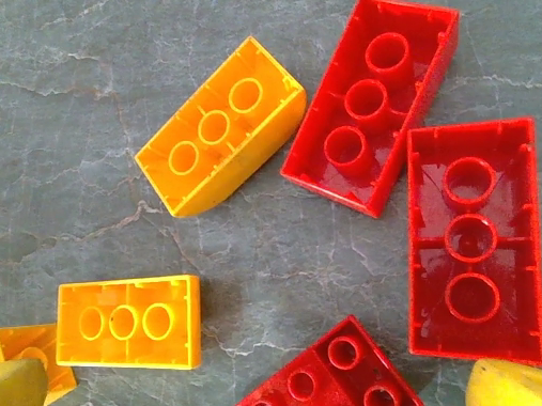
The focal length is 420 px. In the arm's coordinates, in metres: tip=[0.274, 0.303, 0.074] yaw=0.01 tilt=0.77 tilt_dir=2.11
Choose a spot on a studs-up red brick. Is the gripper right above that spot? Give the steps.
Studs-up red brick: pixel (313, 403)
Spot straight below the gripper: (311, 360)
Error right in the image ≈ 0.000 m
Error up in the image ≈ -0.012 m
Image right, in the arm's axes = (cos(yaw), sin(yaw)) = (cos(0.01), sin(0.01)) = (1.000, 0.010)
Image up, in the arm's axes = (-sin(yaw), cos(yaw)) = (-0.010, 1.000)
Move = error right · image right + error up · image up = 0.000 · (1.000, 0.010) + (-0.012) · (-0.010, 1.000) = (0.000, -0.012) m
Target = tip + move = (0.274, 0.303) + (0.000, -0.012) = (0.274, 0.291) m
Length of the move = √(0.000² + (-0.012)²) = 0.012 m
Lined up (within 0.02 m)? 0.012 < 0.02, so yes
